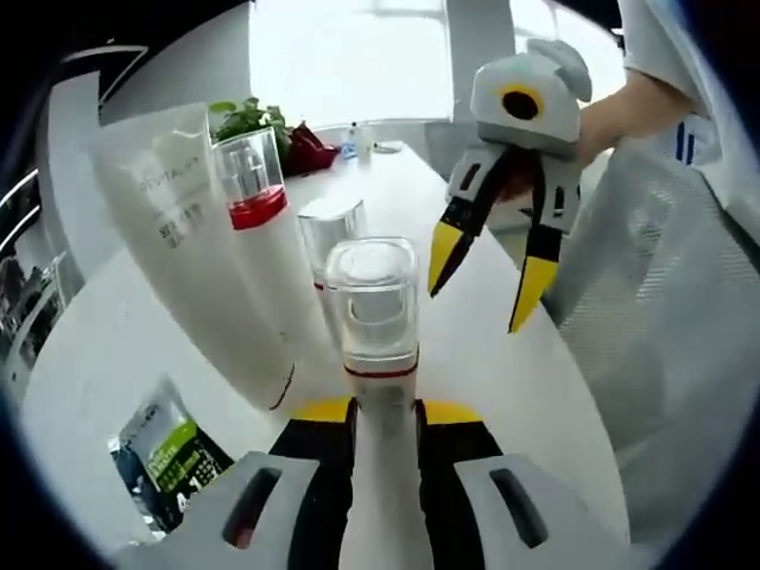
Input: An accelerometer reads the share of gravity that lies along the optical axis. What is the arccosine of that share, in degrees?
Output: ~52 degrees
